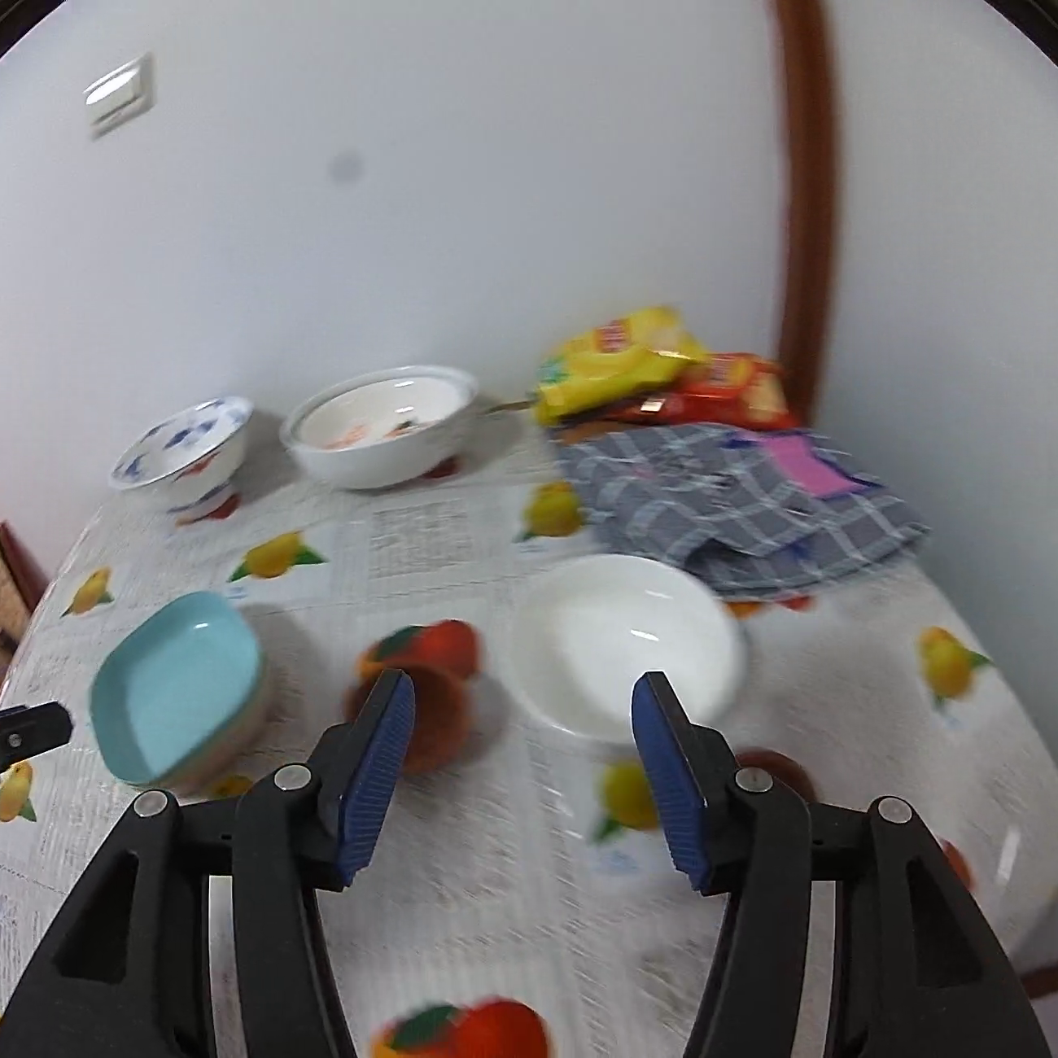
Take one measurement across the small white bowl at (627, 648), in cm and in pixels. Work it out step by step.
Real span ≈ 12.3 cm
Edge pixels: (509, 634), (747, 671)
Apparent span = √((747 − 509)² + (671 − 634)²) = 241 px
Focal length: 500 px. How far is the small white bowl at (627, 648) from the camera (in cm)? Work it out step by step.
Distance from the camera = focal length × real span ÷ apparent span = 500 × 12.3 ÷ 241 = 25.5 cm
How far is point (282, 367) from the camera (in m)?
0.513
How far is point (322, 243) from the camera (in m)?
0.436
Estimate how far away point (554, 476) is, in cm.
46.0
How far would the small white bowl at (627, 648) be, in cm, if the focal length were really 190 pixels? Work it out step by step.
Distance from the camera = focal length × real span ÷ apparent span = 190 × 12.3 ÷ 241 = 9.7 cm
